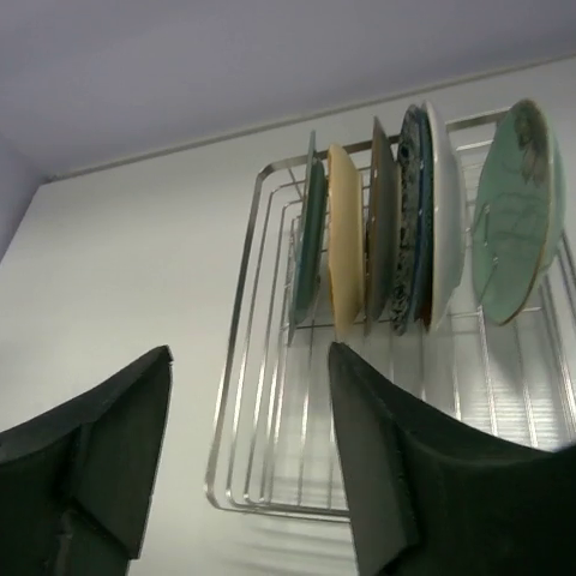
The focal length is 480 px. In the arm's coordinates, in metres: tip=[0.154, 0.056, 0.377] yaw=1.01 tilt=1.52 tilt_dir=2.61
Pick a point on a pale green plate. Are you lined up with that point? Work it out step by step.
Pale green plate: pixel (516, 217)
Where the gripper would land if lowered straight down: (424, 534)
Gap right in the image ~ 0.136 m
Gap up in the image ~ 0.213 m
Image right, in the arm's axes = (cos(yaw), sin(yaw)) = (cos(1.01), sin(1.01)) = (0.532, 0.847)
Image up, in the arm's axes = (-sin(yaw), cos(yaw)) = (-0.847, 0.532)
Move = gap right * image right + gap up * image up = 0.136 * (0.532, 0.847) + 0.213 * (-0.847, 0.532) = (-0.108, 0.229) m
Goal = tip + move = (0.154, 0.056) + (-0.108, 0.229) = (0.046, 0.285) m
Distance to move = sqrt((-0.108)**2 + 0.229**2) = 0.253 m
Lined up (within 0.02 m)? 0.253 >= 0.02, so no
